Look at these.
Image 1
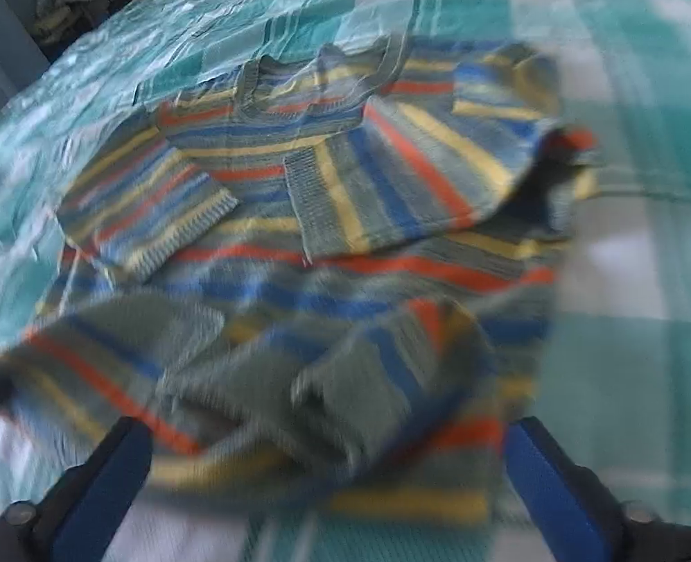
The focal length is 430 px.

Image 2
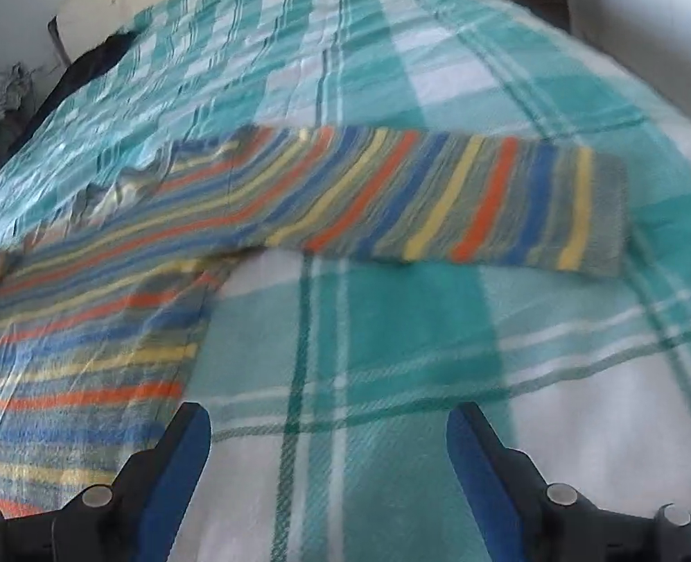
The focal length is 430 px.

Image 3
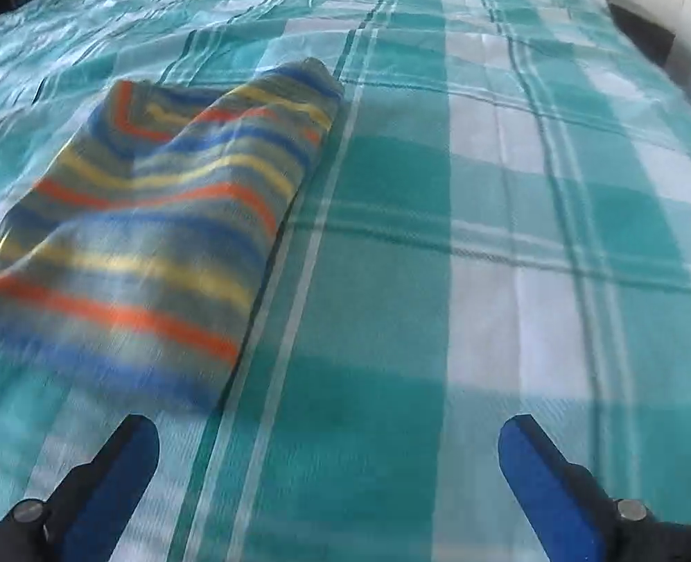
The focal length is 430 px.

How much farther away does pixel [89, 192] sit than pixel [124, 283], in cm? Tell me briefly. Relative to pixel [124, 283], pixel [89, 192] is further back by 5.1 cm.
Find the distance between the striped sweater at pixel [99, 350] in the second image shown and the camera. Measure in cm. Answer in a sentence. The distance between the lens and the striped sweater at pixel [99, 350] in the second image shown is 25.4 cm.
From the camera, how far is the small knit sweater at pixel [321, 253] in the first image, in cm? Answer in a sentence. In camera coordinates, the small knit sweater at pixel [321, 253] in the first image has a depth of 22.0 cm.
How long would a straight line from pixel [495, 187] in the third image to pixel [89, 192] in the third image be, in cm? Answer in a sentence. The direct distance between pixel [495, 187] in the third image and pixel [89, 192] in the third image works out to 25.9 cm.
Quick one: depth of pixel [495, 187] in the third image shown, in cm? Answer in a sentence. Relative to the camera, pixel [495, 187] in the third image shown sits at a depth of 26.1 cm.
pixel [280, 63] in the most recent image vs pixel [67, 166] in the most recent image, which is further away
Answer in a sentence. Ranking pixel [280, 63] in the most recent image and pixel [67, 166] in the most recent image by depth, the farther comes out as pixel [280, 63] in the most recent image.
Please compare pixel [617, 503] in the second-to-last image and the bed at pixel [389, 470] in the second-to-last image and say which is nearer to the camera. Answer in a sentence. When pixel [617, 503] in the second-to-last image and the bed at pixel [389, 470] in the second-to-last image are compared by distance to the camera, the closer is pixel [617, 503] in the second-to-last image.
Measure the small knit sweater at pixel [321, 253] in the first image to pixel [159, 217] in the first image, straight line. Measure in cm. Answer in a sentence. The vector from the small knit sweater at pixel [321, 253] in the first image to pixel [159, 217] in the first image has a length of 14.2 cm.
